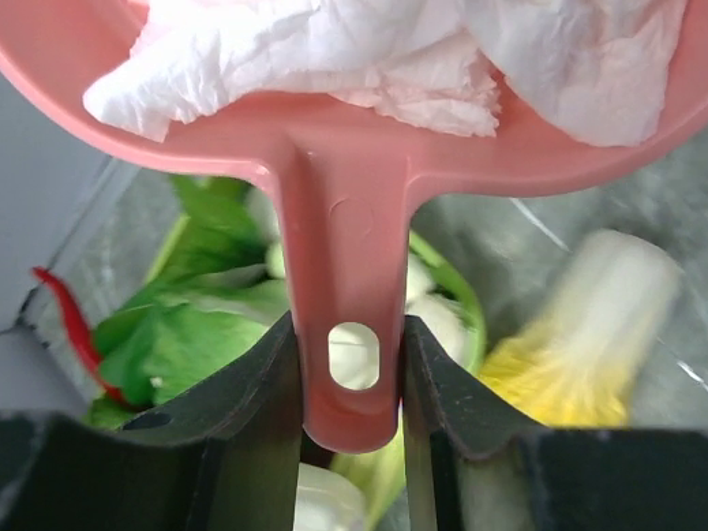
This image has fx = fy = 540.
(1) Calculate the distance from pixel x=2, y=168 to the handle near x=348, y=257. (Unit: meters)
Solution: 0.524 m
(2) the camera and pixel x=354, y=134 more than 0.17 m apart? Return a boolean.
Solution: false
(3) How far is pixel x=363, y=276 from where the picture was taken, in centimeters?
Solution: 11.8 cm
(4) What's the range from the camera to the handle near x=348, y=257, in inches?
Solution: 4.6 in
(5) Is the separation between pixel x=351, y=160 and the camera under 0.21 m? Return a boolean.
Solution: true
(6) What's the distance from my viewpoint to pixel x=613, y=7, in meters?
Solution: 0.091 m
